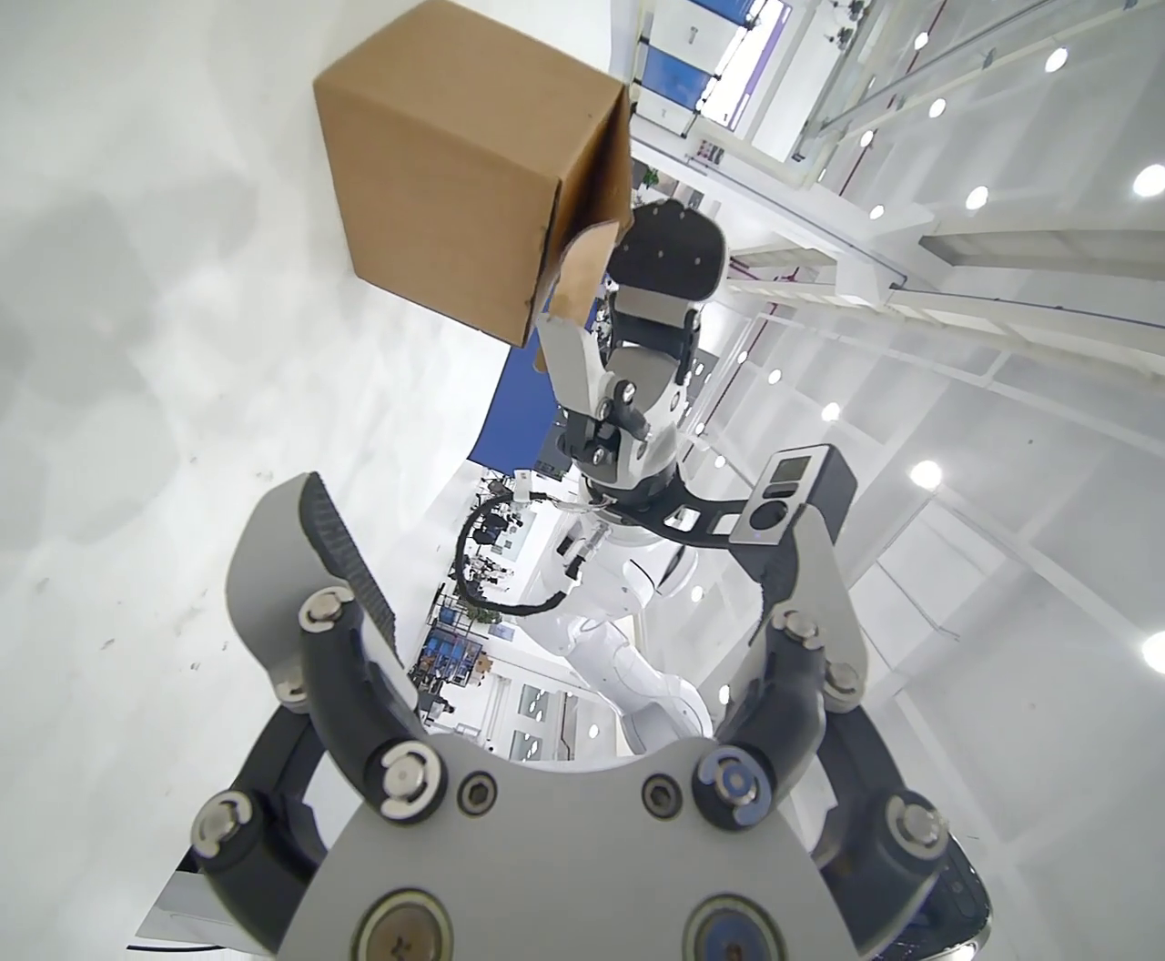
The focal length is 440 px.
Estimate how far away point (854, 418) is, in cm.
852.2
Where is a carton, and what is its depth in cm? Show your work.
Pixel: (448, 175)
Edges: (315, 99), (617, 234)
Size in pixels = √((617 − 315)² + (234 − 99)²) = 331 px
Real size ≈ 10.7 cm
Depth = focal length × real size ÷ size in pixels = 440 × 10.7 ÷ 331 = 14.2 cm
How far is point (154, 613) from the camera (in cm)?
14.8
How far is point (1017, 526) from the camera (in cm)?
636.8
